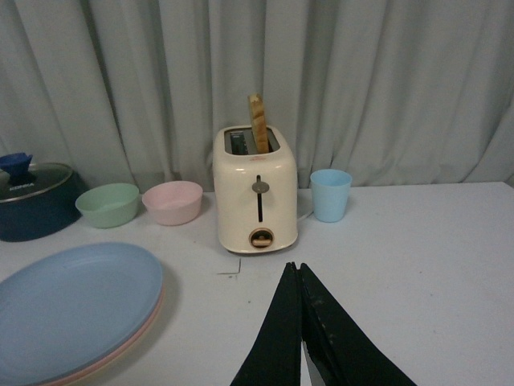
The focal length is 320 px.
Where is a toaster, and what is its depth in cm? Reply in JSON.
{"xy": [255, 184], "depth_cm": 44.2}
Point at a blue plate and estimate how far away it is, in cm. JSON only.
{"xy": [77, 303], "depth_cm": 44.1}
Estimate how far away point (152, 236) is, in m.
0.591
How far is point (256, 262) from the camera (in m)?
0.514
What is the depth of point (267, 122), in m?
0.620
